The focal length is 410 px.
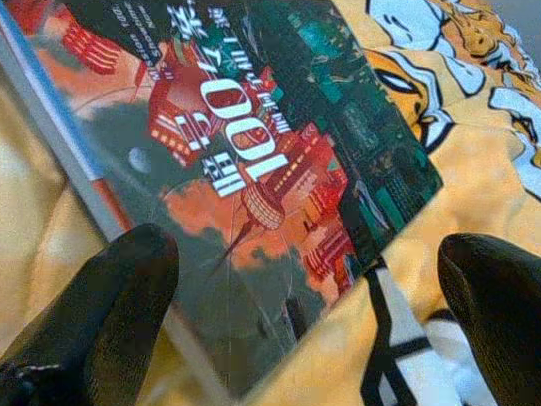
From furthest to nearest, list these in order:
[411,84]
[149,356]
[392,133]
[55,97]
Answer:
[411,84], [392,133], [55,97], [149,356]

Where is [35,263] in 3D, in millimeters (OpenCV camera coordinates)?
(-67, 17, 116)

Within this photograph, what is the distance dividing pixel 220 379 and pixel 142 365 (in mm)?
40

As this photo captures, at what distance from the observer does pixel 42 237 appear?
0.12 metres

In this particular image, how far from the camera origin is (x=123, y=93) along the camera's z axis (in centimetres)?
12.7

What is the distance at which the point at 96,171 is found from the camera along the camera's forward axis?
11.2 cm

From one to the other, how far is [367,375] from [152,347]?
0.277 feet

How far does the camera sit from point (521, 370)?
0.07m

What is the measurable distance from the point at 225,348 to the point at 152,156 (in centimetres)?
6.2

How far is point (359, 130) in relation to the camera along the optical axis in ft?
0.68

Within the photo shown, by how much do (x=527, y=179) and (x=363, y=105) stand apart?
0.20 m

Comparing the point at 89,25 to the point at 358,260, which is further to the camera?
the point at 358,260

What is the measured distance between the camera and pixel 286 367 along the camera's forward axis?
5.19 inches

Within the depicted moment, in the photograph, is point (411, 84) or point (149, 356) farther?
point (411, 84)

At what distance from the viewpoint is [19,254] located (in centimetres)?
11.5

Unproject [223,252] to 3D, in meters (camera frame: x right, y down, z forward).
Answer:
(-0.015, 0.016, 0.128)

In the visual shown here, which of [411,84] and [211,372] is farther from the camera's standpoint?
[411,84]

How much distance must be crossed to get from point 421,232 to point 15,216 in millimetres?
173

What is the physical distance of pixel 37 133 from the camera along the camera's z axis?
0.12 metres

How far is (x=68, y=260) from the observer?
0.12 metres

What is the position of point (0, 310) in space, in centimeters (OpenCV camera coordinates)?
(-7.4, 2.9, 11.0)

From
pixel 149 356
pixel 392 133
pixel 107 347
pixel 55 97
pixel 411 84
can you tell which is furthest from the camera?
pixel 411 84
